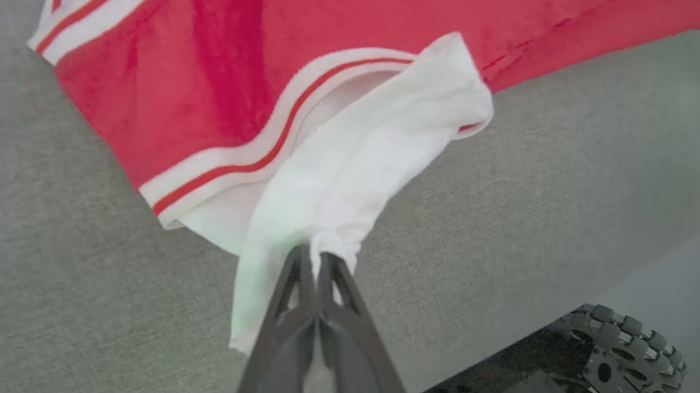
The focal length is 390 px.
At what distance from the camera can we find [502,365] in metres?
0.48

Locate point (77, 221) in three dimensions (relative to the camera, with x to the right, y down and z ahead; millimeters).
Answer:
(-106, 10, 142)

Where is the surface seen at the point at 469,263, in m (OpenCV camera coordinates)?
(0.061, 0.034, 0.205)

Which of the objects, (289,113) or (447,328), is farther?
(447,328)

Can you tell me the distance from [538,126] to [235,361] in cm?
19.8

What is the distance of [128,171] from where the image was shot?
13.7 centimetres

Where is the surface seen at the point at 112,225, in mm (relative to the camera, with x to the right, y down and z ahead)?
(-95, 12, 146)

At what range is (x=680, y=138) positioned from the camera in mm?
266

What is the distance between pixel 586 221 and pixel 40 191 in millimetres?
275

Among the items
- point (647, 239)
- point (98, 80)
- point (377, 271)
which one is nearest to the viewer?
point (98, 80)

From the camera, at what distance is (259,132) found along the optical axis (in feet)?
0.51

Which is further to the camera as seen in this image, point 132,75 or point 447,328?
point 447,328

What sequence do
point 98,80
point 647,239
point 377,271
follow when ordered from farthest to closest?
1. point 647,239
2. point 377,271
3. point 98,80

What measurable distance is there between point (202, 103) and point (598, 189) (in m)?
0.23

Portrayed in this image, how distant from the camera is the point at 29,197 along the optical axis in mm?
136

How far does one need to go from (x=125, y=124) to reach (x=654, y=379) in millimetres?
633

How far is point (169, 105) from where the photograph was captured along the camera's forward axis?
14.0 cm

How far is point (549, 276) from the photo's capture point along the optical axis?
0.737 feet

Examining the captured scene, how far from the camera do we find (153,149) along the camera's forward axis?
0.14m

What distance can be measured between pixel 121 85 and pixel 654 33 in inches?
11.55

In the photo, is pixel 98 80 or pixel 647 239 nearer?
pixel 98 80

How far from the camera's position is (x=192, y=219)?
14.1 centimetres

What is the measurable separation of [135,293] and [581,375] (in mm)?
510
